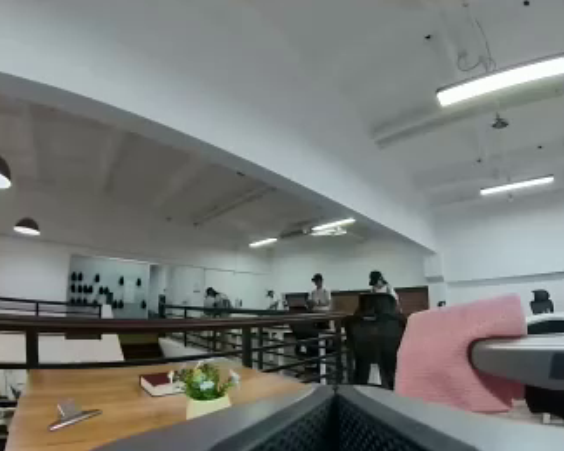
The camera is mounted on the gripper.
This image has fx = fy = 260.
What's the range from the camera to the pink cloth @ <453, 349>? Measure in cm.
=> The pink cloth @ <453, 349> sits about 16.2 cm away.
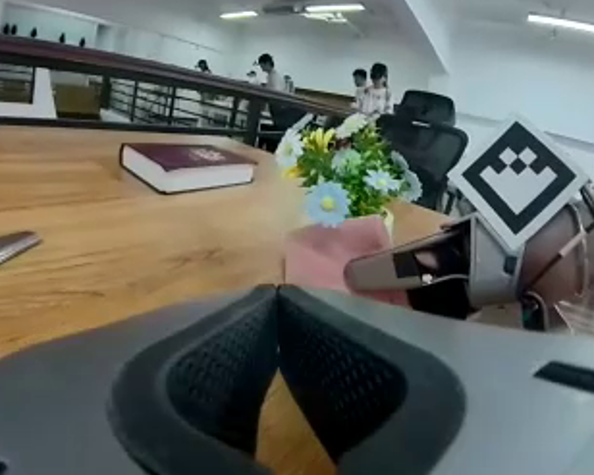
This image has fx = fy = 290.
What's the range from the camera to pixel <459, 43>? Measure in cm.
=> Pixel <459, 43> sits about 394.2 cm away.
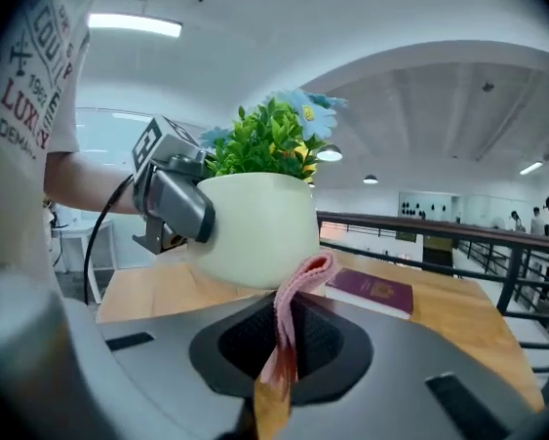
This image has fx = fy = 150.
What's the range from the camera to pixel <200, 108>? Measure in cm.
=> Pixel <200, 108> sits about 209.4 cm away.
